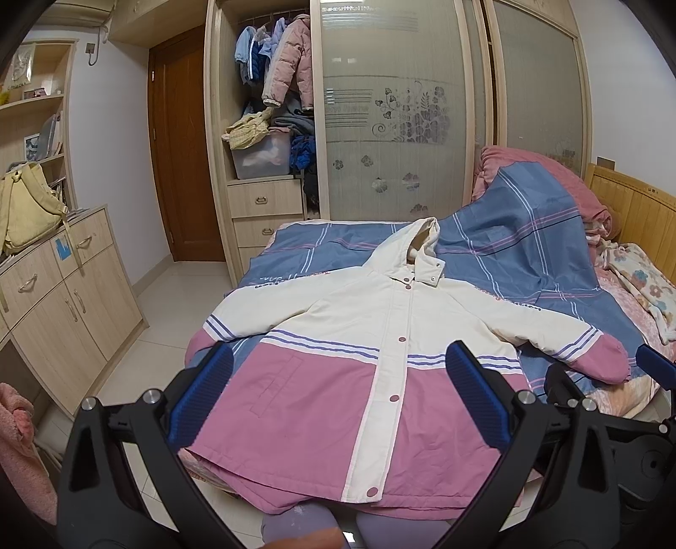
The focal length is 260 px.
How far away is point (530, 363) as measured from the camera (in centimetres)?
41.9

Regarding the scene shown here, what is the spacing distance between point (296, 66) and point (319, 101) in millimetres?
306

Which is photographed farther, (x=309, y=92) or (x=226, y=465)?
(x=309, y=92)

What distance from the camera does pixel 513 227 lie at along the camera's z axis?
0.807 m

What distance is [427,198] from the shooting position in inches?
51.09

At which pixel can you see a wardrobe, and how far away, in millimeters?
(402,106), 1072 millimeters

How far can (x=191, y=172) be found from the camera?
1.701 metres

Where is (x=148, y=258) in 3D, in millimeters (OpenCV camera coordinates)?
(-1589, -93, 1757)

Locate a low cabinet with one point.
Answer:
(64, 304)

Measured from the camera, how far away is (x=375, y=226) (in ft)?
3.865

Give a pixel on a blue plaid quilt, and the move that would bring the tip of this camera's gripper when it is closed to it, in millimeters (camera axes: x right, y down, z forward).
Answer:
[528, 245], offset (692, -123, 630)

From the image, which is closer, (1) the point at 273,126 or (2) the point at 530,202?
(2) the point at 530,202

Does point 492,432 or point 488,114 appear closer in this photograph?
point 492,432

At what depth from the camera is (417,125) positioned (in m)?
1.115

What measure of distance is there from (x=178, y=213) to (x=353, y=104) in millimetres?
1664

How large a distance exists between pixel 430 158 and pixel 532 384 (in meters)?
1.149

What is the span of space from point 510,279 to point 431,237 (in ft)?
1.039

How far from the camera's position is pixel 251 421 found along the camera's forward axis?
33.5 centimetres

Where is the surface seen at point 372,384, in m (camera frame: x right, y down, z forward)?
(0.056, 0.192, 0.401)

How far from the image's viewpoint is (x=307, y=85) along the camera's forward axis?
111.6 cm
